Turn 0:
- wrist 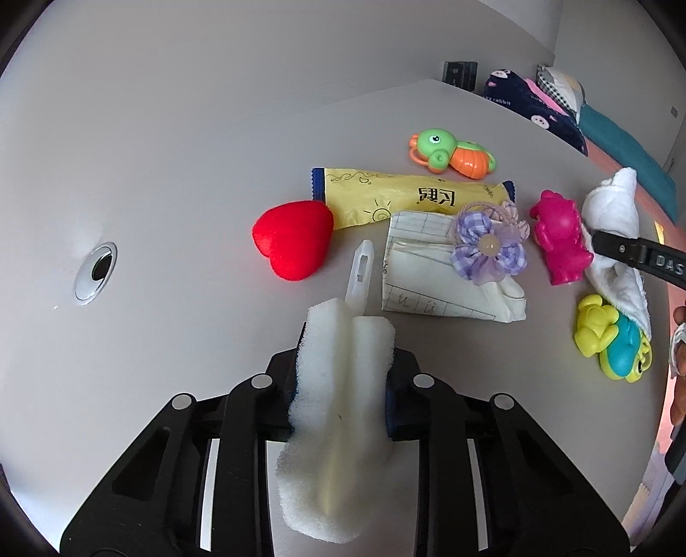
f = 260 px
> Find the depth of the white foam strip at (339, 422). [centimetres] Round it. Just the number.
7
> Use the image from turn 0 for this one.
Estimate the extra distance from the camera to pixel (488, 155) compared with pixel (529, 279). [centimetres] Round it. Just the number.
5
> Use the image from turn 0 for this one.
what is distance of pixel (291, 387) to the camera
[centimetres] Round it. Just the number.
8
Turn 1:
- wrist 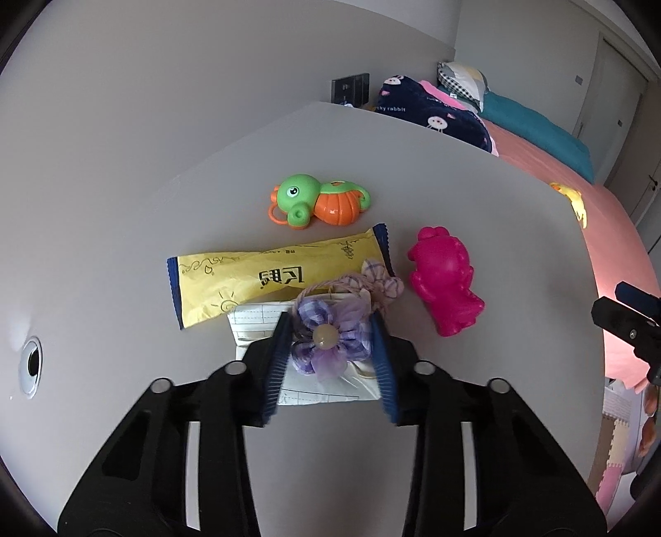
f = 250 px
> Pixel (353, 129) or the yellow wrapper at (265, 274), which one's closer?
yellow wrapper at (265, 274)
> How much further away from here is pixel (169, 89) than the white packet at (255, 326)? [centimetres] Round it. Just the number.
6
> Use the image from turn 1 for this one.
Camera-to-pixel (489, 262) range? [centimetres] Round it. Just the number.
18
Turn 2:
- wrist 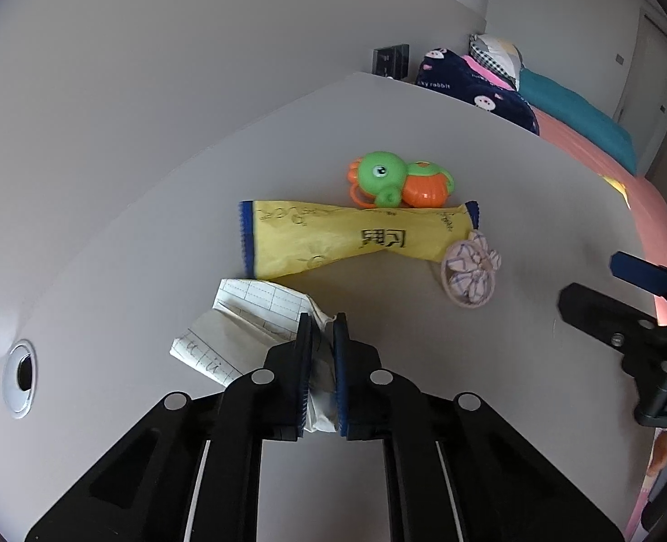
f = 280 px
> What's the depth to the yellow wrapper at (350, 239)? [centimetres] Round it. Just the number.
14
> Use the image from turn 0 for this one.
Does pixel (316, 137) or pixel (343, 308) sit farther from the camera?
pixel (316, 137)
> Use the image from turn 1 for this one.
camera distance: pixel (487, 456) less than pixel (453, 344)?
Yes.
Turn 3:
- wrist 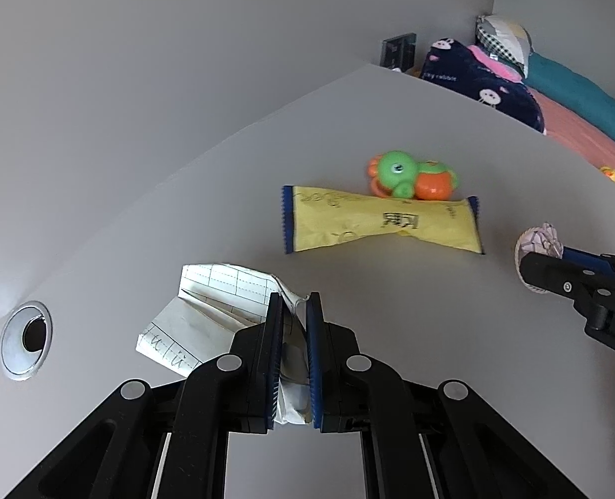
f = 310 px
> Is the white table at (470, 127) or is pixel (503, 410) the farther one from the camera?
white table at (470, 127)
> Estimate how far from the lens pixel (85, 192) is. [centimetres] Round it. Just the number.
18
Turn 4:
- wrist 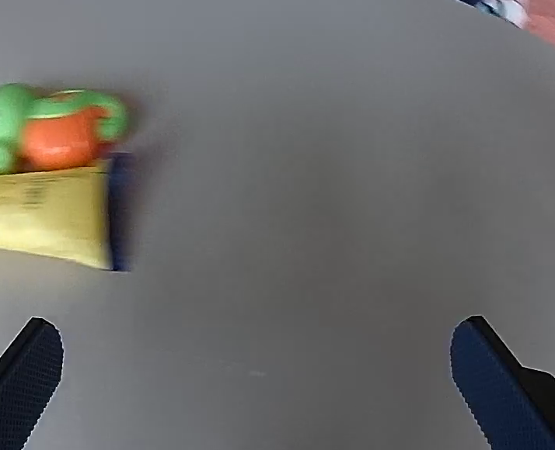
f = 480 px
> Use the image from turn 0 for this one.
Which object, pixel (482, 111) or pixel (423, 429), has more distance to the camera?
pixel (482, 111)
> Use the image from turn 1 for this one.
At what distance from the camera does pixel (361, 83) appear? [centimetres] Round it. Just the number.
49
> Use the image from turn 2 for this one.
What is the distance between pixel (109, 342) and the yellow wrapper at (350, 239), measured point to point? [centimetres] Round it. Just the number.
15
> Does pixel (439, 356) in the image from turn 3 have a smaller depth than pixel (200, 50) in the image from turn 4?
Yes.
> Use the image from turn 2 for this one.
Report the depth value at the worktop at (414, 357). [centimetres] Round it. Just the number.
13
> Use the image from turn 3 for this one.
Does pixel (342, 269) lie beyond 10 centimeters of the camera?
Yes.
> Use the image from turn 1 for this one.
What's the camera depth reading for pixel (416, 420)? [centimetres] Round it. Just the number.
6
